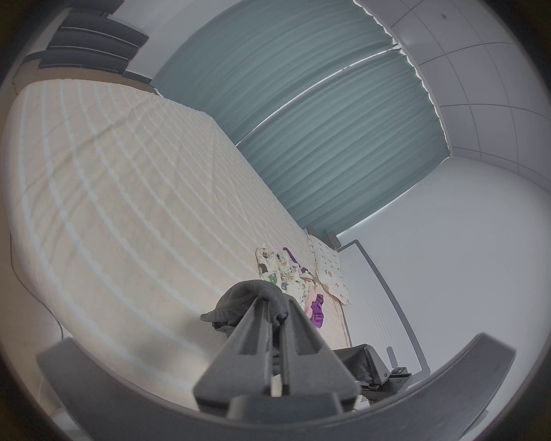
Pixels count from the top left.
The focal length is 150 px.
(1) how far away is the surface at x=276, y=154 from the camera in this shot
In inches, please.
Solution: 62.3 inches
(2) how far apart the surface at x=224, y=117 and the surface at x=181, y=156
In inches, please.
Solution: 51.6 inches
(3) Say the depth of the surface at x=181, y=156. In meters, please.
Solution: 0.504 meters
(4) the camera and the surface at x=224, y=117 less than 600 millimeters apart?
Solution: no
